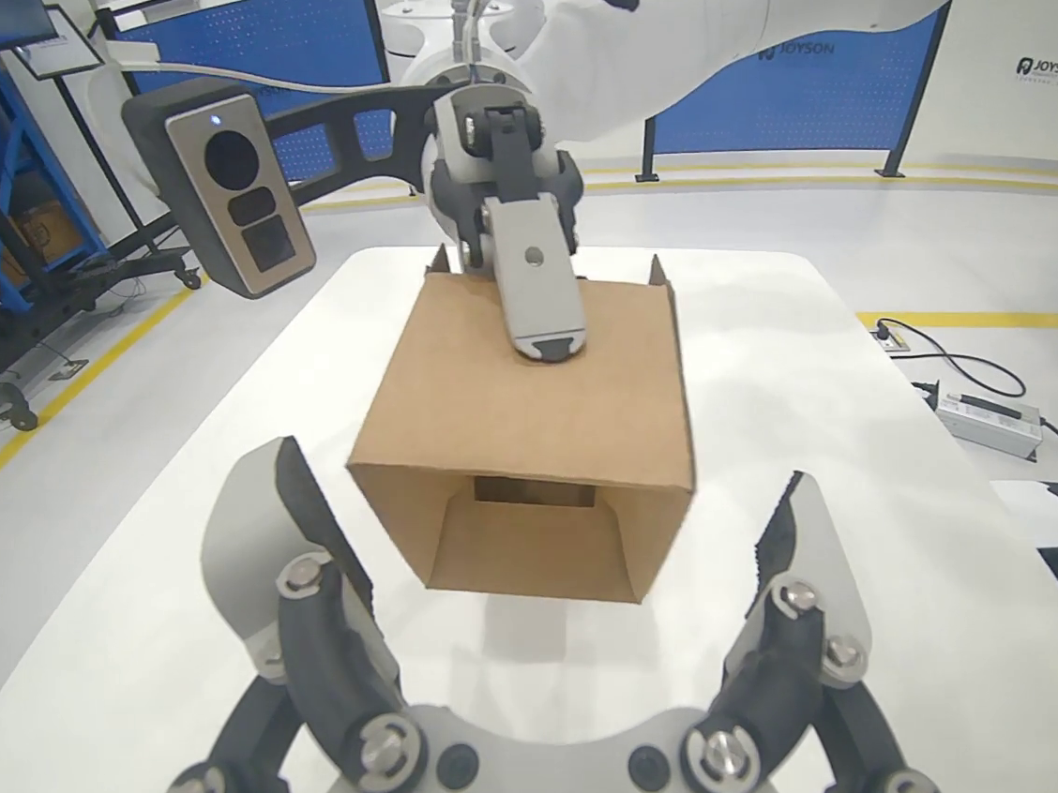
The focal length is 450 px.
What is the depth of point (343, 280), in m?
0.534
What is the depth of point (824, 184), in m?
2.586
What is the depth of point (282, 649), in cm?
6.9
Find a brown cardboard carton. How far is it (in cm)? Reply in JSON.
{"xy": [533, 418], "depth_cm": 10.8}
